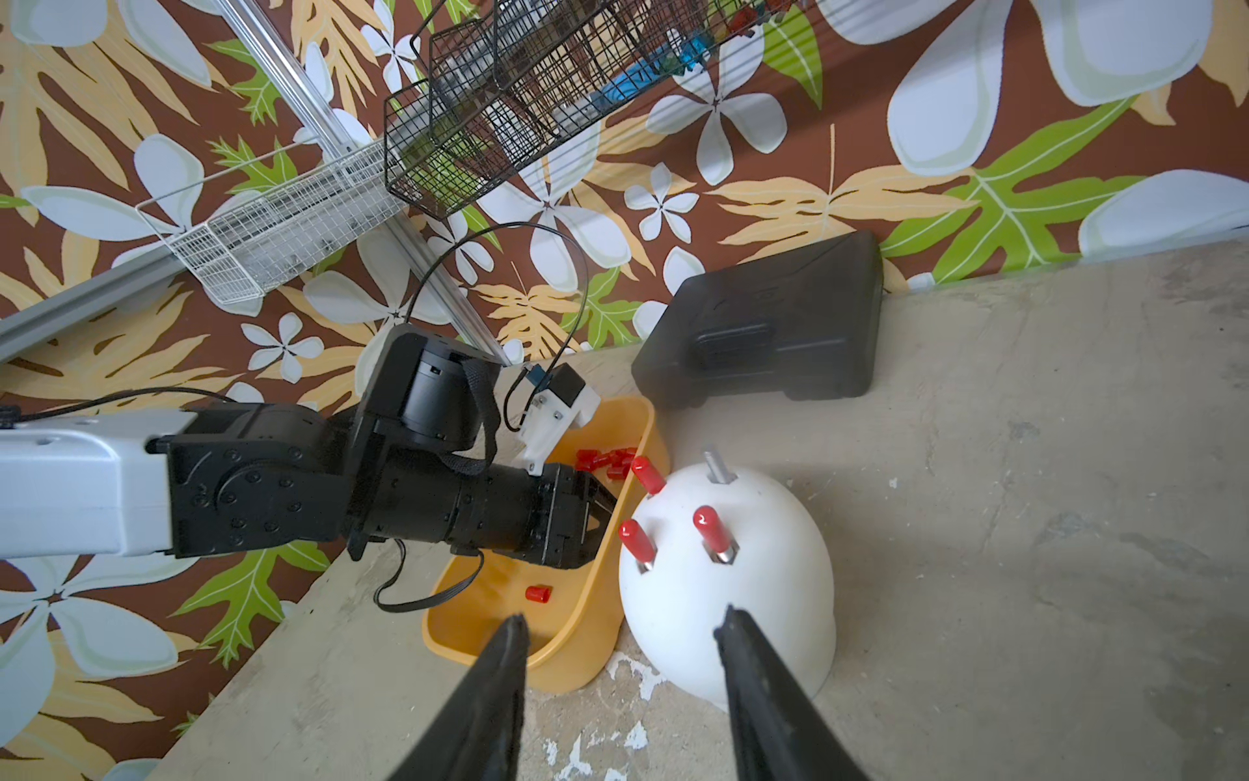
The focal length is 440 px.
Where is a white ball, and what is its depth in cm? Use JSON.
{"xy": [678, 597], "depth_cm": 20.4}
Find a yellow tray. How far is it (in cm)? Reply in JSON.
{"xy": [574, 625], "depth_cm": 27.5}
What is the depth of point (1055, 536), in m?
0.24
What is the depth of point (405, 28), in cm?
54.6
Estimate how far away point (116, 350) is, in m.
0.52
